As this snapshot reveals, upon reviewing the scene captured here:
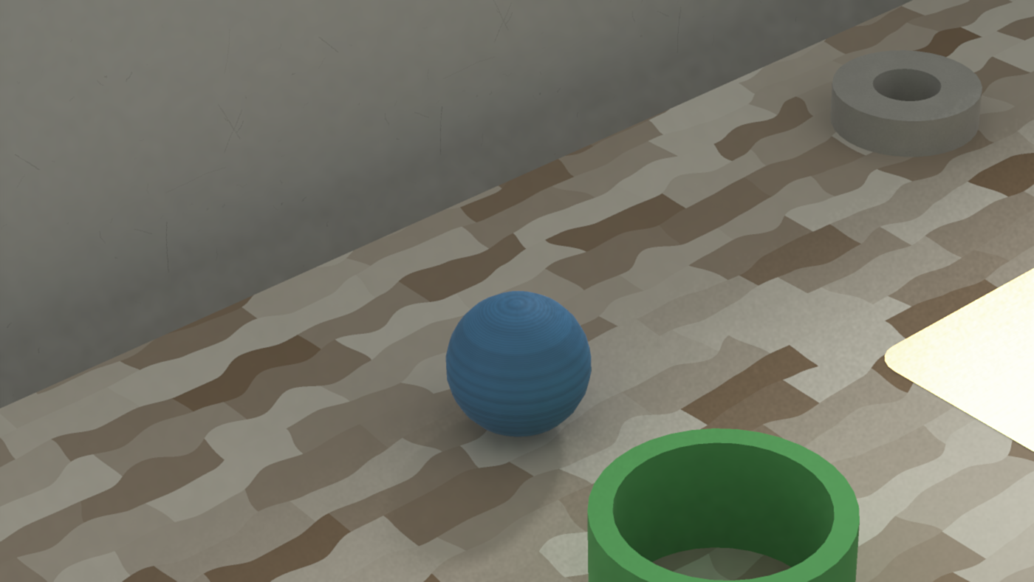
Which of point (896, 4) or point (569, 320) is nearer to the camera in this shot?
point (569, 320)

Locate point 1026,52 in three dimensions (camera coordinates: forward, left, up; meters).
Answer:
(1.213, -0.254, 0.119)

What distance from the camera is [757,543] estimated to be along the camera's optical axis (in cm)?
89.0

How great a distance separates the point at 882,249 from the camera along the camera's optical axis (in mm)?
1064

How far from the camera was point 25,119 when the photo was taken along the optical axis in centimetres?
100.7

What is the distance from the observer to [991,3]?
4.131 ft

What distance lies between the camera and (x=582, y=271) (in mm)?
1055

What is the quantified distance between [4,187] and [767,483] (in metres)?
0.35

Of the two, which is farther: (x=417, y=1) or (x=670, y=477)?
(x=417, y=1)

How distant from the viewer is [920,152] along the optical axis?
1128mm

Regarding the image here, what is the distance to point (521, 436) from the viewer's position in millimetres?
942

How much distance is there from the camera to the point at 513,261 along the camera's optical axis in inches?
41.84

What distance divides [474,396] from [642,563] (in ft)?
0.45

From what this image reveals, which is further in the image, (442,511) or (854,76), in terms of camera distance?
(854,76)

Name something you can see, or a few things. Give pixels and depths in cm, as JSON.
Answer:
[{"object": "ball", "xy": [518, 363], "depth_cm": 91.9}]

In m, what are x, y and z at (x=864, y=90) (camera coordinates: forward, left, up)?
(1.145, -0.163, 0.094)

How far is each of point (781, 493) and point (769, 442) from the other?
1.9 cm
